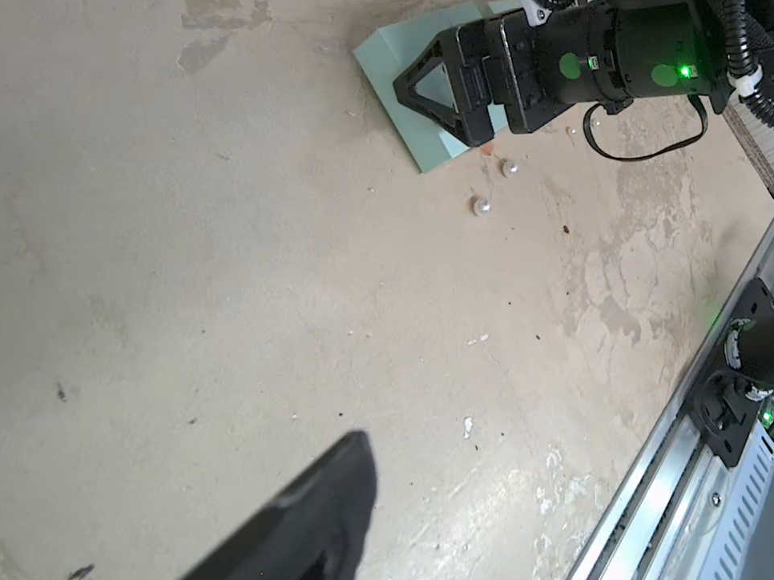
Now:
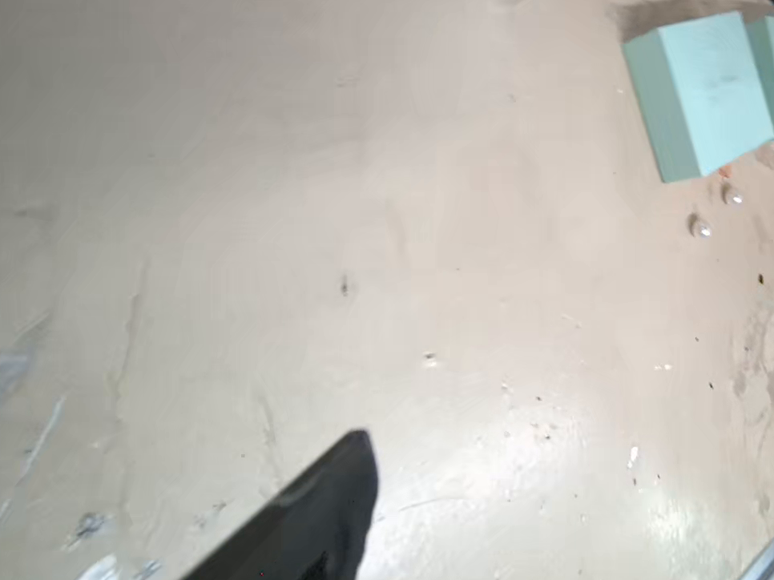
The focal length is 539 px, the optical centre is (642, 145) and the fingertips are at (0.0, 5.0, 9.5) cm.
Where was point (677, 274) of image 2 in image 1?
[469, 253]
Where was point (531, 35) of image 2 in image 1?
[227, 94]
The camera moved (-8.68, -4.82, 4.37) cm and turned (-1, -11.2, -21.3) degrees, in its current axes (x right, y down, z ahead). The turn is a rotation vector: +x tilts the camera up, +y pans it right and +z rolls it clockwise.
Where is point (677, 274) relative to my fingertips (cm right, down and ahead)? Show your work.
Same point in image 1: (469, 253)
Lens distortion: small
Corrected for the turn = (469, 253) rotated by (1, 11.2, 21.3) degrees = (554, 191)
Disparity in x = 554 - 677 = -123 px
Pixels from centre = 554 - 642 = -88 px
Depth = (focal length * move right - pixels from centre * move ahead) / disparity = (539 * (-8.68) - (-88) * 4.37) / (-123) = (-4678.52 - (-384.56)) / (-123) = -4293.96 / (-123) = 34.9 cm
Right of the camera ~ 2.3 cm
Down from the camera ~ 7.9 cm
From the fingertips = (right, down, depth) - fingertips = (2.3, 7.9, 34.9) - (0.0, 5.0, 9.5) = (2.3, 2.9, 25.4) cm
Would closing now pinch that exact spot? no
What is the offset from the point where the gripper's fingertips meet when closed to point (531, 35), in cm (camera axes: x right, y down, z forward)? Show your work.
Same point in image 1: (227, 94)
Lens distortion: small
Corrected for the turn = (227, 94) rotated by (1, 11.2, 21.3) degrees = (413, -23)
Disparity in x = 413 - 531 = -118 px
Pixels from centre = 413 - 642 = -229 px
Depth = (focal length * move right - pixels from centre * move ahead) / disparity = (539 * (-8.68) - (-229) * 4.37) / (-118) = (-4678.52 - (-1000.73)) / (-118) = -3677.79 / (-118) = 31.2 cm
Right of the camera ~ -6.4 cm
Down from the camera ~ -5.9 cm
From the fingertips = (right, down, depth) - fingertips = (-6.4, -5.9, 31.2) - (0.0, 5.0, 9.5) = (-6.4, -10.9, 21.7) cm
Would closing now pinch that exact spot? no
